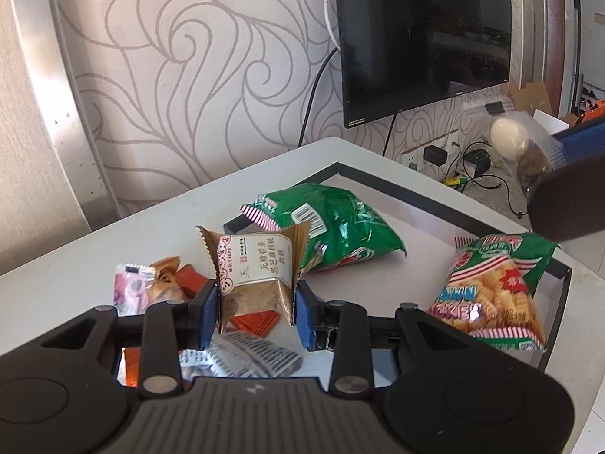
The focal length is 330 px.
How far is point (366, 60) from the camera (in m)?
0.553
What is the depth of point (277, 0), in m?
0.505
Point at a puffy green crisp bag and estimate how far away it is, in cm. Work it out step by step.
Location: (348, 232)
Edges: (314, 183), (331, 267)
Span in the image = sqrt((331 - 314)^2 + (267 - 183)^2) = 86 px
True span ≈ 7.4 cm
Depth = focal length * true span / span in the image = 330 * 7.4 / 86 = 28.4 cm
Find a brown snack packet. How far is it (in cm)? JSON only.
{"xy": [256, 268], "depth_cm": 14.4}
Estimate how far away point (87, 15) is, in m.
0.375
